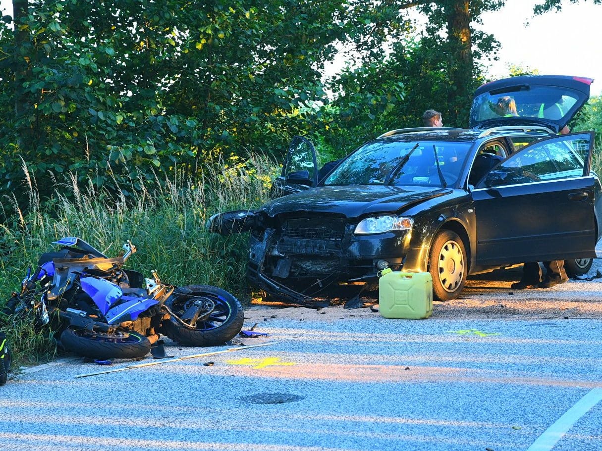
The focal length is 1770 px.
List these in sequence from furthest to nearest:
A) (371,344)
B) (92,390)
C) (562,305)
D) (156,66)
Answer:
(156,66) > (562,305) > (371,344) > (92,390)

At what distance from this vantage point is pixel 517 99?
28.0m

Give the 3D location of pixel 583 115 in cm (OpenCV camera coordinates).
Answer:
(1004, -392, 6277)

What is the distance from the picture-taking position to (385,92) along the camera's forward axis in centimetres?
3315

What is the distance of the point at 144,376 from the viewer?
12.7 m

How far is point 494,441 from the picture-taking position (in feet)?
29.8

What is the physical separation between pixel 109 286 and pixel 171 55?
50.7 feet

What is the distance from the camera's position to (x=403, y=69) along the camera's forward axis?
55.0 metres

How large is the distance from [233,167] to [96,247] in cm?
1121

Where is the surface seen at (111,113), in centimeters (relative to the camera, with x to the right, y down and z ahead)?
(-269, -159, 2508)

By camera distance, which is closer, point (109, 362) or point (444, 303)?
point (109, 362)

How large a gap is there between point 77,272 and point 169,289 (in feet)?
3.88

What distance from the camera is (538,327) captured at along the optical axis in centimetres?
1570

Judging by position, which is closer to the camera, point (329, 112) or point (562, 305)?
point (562, 305)

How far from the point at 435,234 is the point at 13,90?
32.2 feet

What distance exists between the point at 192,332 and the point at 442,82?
132 ft

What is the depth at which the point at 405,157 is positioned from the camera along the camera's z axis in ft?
68.2

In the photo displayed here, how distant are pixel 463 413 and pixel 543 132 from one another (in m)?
14.0

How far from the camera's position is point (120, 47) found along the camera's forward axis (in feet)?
95.9

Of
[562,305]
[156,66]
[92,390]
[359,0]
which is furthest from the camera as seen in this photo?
[359,0]

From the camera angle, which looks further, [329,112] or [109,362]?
[329,112]

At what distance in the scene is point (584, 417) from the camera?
9.92 meters

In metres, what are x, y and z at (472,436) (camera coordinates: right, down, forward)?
(0.90, 1.11, 9.27)
